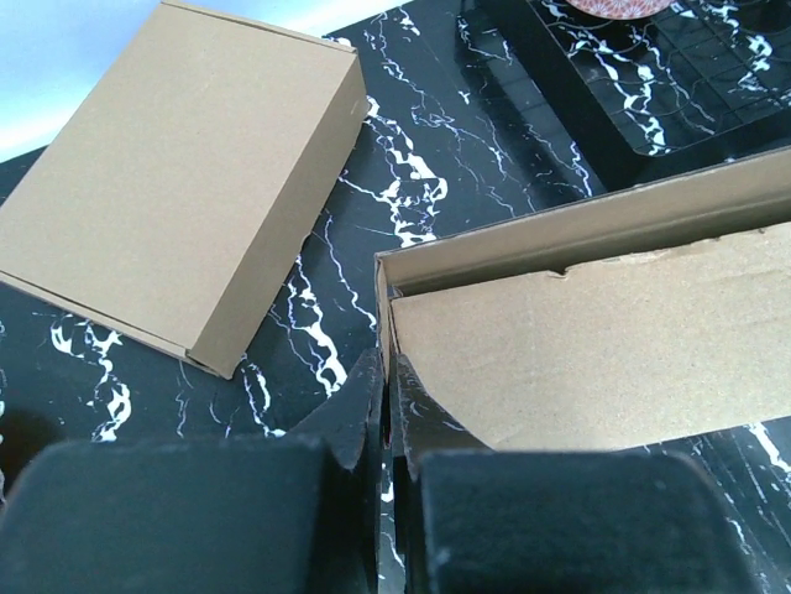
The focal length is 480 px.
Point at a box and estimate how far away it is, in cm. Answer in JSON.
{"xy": [163, 217], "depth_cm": 32.3}
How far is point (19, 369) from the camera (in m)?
0.357
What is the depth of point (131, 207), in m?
0.327
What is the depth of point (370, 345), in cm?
34.9
